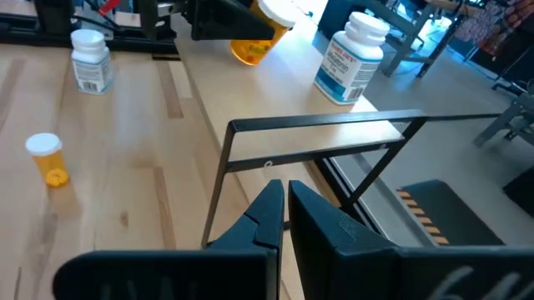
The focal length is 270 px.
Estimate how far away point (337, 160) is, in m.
0.435
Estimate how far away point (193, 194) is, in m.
0.336
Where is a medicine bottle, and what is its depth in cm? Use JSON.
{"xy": [279, 19], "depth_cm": 24.4}
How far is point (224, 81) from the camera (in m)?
0.268
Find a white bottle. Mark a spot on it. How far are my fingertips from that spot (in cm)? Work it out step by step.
Where the fingertips would meet: at (291, 195), depth ≈ 10.9 cm
White bottle: at (355, 54), depth ≈ 25.7 cm
Forward = object depth − fingertip depth = 25.7 − 10.9 = 14.8 cm
Right of the fingertips ≈ 7.5 cm
Down from the fingertips ≈ -10.8 cm
Distance = √(forward² + right² + down²) = √(14.8² + 7.5² + (-10.8)²) = 19.8 cm
